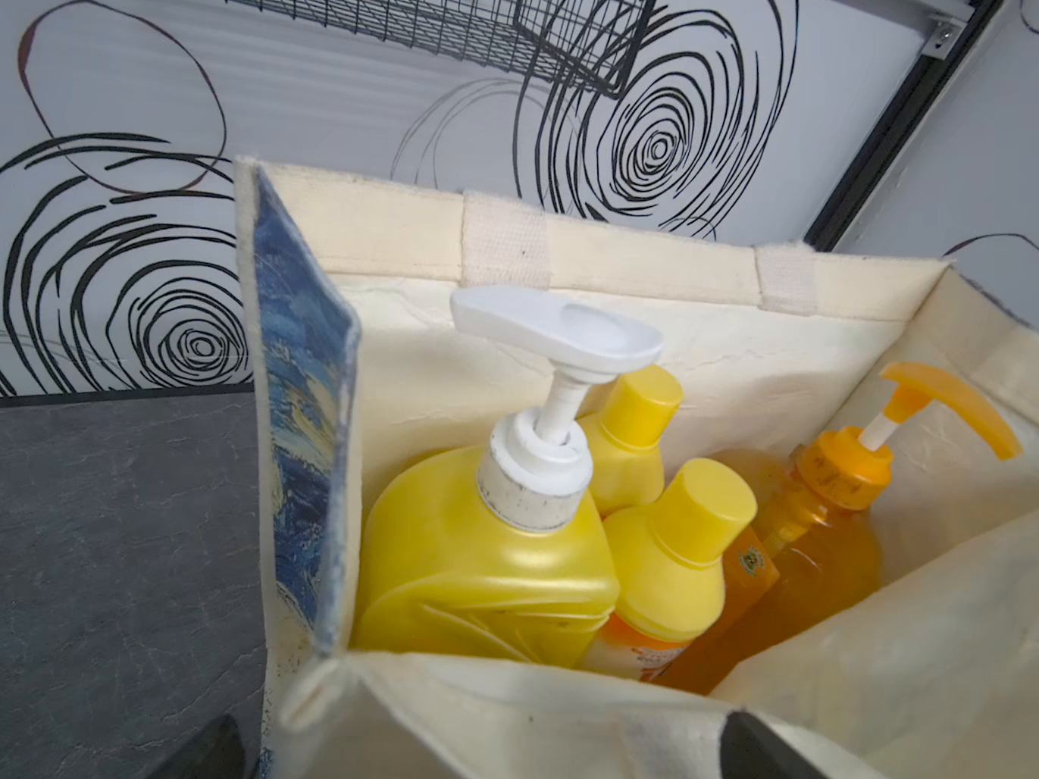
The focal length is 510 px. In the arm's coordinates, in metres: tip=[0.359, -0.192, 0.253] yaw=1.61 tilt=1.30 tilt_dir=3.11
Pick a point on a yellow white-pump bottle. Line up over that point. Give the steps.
Yellow white-pump bottle: pixel (487, 576)
Where the gripper would land: below the image
Offset right in the image ≈ 0.011 m
Offset up in the image ≈ 0.057 m
Image right, in the arm's axes = (cos(yaw), sin(yaw)) = (cos(1.61), sin(1.61)) = (-0.039, 0.999)
Image up, in the arm's axes = (-sin(yaw), cos(yaw)) = (-0.999, -0.039)
Move = offset right × image right + offset up × image up = 0.011 × (-0.039, 0.999) + 0.057 × (-0.999, -0.039) = (-0.057, 0.009) m
Goal = tip + move = (0.359, -0.192) + (-0.057, 0.009) = (0.302, -0.183) m
Length of the move = √((-0.057)² + 0.009²) = 0.058 m
Lined up to begin with (within 0.02 m)? 0.058 ≥ 0.02, so no
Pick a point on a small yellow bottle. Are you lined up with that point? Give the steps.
Small yellow bottle: pixel (624, 430)
Where the gripper would land: below the image
Offset right in the image ≈ 0.069 m
Offset up in the image ≈ 0.126 m
Image right, in the arm's axes = (cos(yaw), sin(yaw)) = (cos(1.61), sin(1.61)) = (-0.039, 0.999)
Image up, in the arm's axes = (-sin(yaw), cos(yaw)) = (-0.999, -0.039)
Move = offset right × image right + offset up × image up = 0.069 × (-0.039, 0.999) + 0.126 × (-0.999, -0.039) = (-0.129, 0.064) m
Goal = tip + move = (0.359, -0.192) + (-0.129, 0.064) = (0.230, -0.128) m
Length of the move = √((-0.129)² + 0.064²) = 0.144 m
Lined up (within 0.02 m)? 0.144 ≥ 0.02, so no
